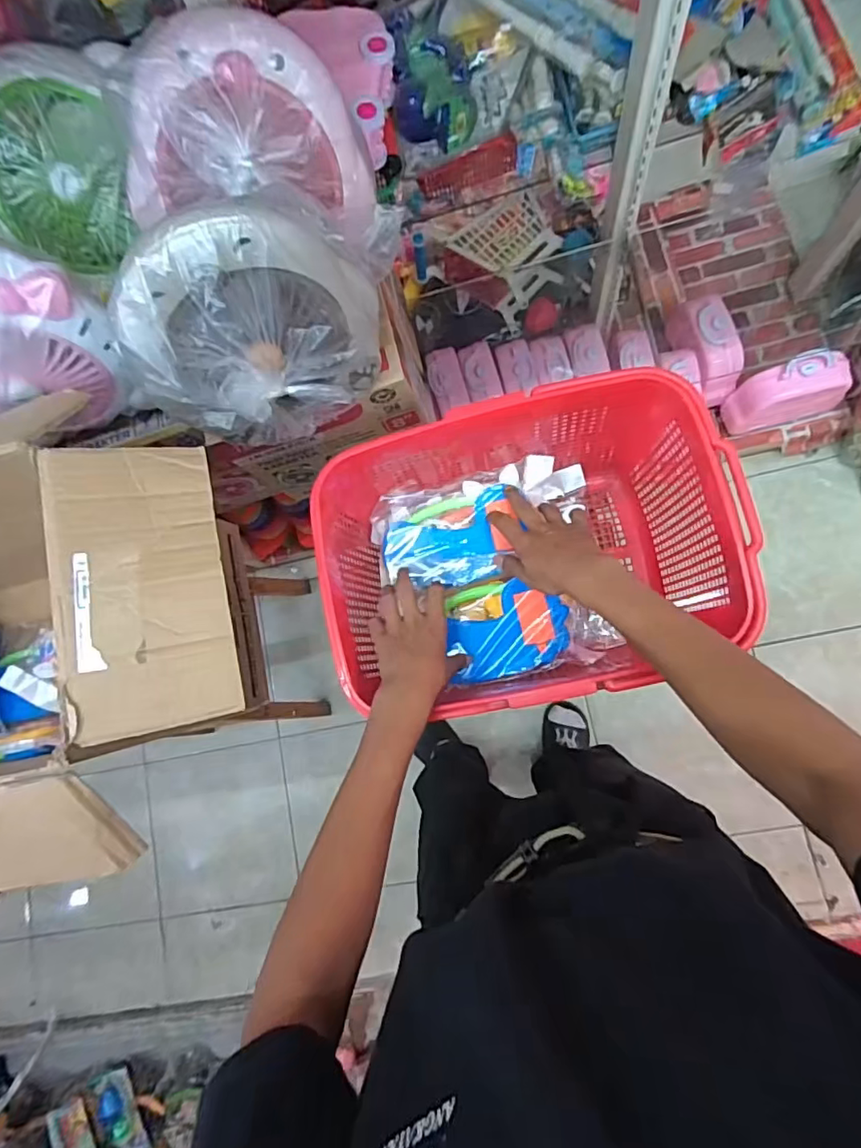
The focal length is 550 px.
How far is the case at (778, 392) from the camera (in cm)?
114.0
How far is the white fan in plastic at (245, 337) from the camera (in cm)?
57.6
